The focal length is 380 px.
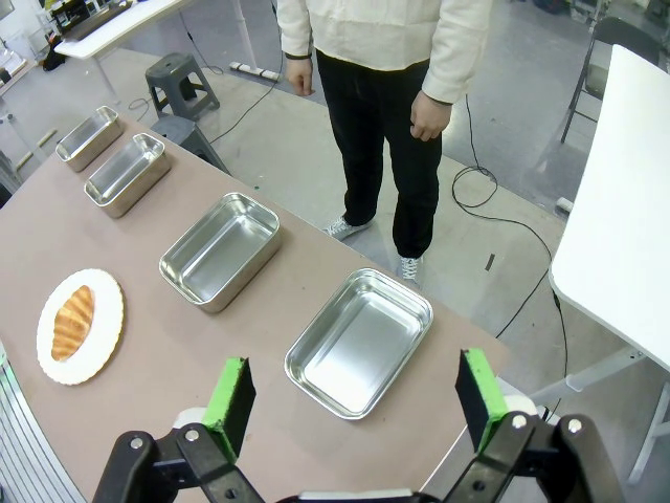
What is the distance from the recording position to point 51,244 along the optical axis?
0.68 metres

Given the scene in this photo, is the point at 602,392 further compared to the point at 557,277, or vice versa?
the point at 602,392

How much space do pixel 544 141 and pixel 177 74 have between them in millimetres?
2178

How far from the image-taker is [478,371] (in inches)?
4.66

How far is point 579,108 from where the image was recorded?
6.614 ft

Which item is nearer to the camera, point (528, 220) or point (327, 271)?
point (327, 271)

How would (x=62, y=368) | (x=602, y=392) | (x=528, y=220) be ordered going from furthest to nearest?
(x=528, y=220)
(x=602, y=392)
(x=62, y=368)

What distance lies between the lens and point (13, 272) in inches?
25.71

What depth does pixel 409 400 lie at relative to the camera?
1.543 feet

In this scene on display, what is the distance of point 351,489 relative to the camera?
41.8cm

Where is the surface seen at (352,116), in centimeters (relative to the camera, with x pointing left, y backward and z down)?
(-4.9, -106.0, -41.9)

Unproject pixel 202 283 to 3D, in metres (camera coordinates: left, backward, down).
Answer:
(0.217, -0.591, 0.040)

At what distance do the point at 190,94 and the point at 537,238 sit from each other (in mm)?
2309

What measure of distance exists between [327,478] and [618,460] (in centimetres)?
137.8

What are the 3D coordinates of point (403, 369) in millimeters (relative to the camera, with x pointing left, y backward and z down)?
(-92, -493, 150)

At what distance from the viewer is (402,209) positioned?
1.30 m

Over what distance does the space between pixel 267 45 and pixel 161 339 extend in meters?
2.83

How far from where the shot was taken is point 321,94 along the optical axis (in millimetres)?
2267

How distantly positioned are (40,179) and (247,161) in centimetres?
132.2

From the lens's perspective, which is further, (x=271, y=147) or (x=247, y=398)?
(x=271, y=147)

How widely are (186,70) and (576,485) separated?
239.8cm

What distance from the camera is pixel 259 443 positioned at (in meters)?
0.46

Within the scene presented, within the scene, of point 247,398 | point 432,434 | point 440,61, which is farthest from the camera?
point 440,61
